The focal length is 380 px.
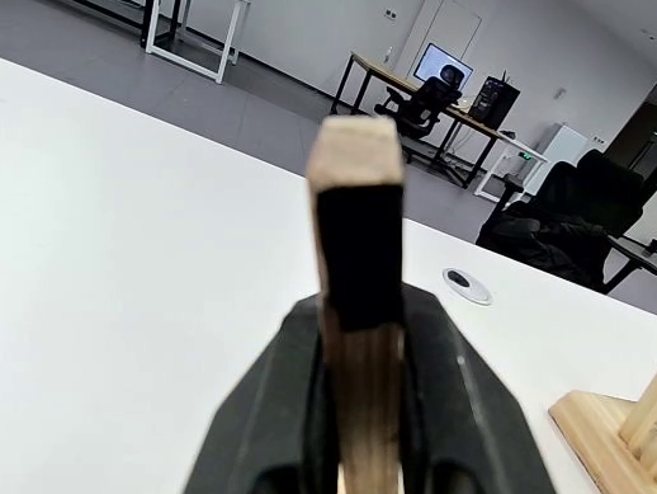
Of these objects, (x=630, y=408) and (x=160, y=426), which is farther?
(x=630, y=408)

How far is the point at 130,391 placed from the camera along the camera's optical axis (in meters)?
0.190

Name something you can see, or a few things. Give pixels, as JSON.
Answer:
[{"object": "monitor", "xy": [440, 66]}]

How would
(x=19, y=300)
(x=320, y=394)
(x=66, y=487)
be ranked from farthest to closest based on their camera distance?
1. (x=19, y=300)
2. (x=66, y=487)
3. (x=320, y=394)

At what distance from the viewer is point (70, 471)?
15.0 cm

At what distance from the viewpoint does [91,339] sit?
20.6cm

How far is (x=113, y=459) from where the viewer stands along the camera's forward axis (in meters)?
0.160

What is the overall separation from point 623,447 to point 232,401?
1.029 feet

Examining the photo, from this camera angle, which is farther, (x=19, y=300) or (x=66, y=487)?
(x=19, y=300)

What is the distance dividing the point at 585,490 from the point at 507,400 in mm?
280

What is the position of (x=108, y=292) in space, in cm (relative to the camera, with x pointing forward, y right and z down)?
(23.8, -13.4, 2.8)

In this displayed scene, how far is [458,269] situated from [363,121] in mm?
449

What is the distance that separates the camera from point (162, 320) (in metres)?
0.237

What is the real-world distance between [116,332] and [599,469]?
32.6cm

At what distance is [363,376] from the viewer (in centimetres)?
6.5

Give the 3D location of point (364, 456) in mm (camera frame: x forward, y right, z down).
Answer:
(74, 7, 42)

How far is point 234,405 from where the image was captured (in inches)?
2.35

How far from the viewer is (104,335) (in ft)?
0.695
